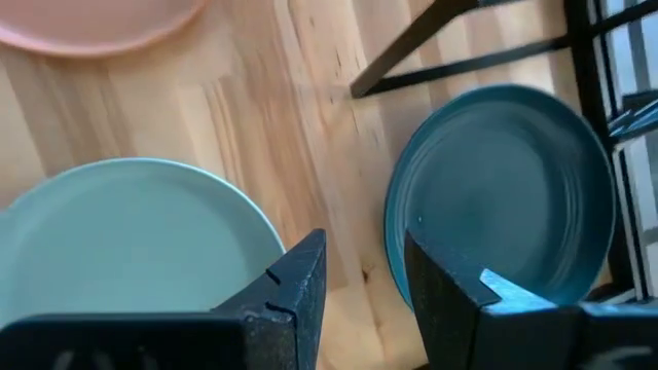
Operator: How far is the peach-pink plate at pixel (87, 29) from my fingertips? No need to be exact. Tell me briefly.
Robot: About 22 centimeters straight-line.
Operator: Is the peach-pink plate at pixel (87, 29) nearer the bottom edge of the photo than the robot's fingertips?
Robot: No.
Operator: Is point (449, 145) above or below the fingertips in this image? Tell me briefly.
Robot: In the image, point (449, 145) is above the fingertips.
